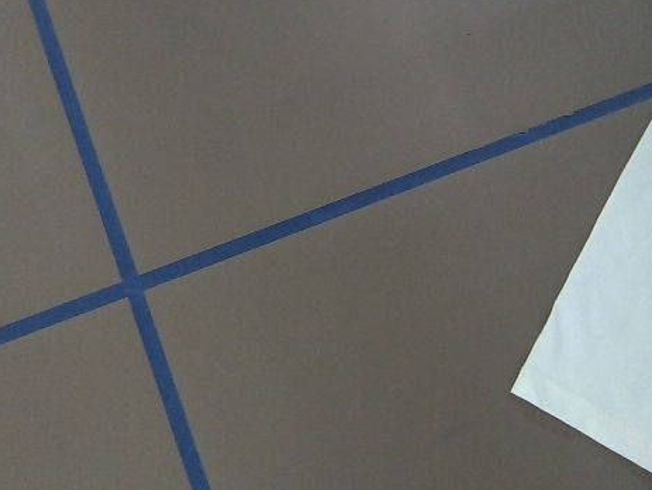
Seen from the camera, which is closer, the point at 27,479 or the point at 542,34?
the point at 27,479

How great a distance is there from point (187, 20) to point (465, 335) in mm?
269

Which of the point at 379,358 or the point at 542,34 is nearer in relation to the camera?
the point at 379,358

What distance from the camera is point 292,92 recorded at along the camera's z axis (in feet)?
1.385

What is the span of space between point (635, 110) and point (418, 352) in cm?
21.9

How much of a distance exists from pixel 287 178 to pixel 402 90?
0.095m

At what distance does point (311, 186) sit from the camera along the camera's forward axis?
0.415 m

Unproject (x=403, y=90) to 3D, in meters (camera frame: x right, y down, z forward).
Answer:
(0.051, -0.101, 0.424)

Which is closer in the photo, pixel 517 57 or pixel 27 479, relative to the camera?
pixel 27 479

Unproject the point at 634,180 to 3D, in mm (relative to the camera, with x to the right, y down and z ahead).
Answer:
(203, -42, 421)

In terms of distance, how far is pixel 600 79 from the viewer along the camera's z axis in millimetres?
430

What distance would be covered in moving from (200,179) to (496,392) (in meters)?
0.226

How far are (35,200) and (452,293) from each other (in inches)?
10.35

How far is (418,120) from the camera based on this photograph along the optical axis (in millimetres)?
422

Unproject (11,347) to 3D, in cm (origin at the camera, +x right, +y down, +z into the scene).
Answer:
(-18.4, 6.0, 39.7)

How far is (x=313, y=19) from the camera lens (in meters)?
0.428

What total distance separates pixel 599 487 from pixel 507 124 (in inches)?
9.22

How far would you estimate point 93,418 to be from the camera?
1.292 ft

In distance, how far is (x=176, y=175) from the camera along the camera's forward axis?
41.3 centimetres

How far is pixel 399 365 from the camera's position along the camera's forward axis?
15.86 inches

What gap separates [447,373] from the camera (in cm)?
40.3
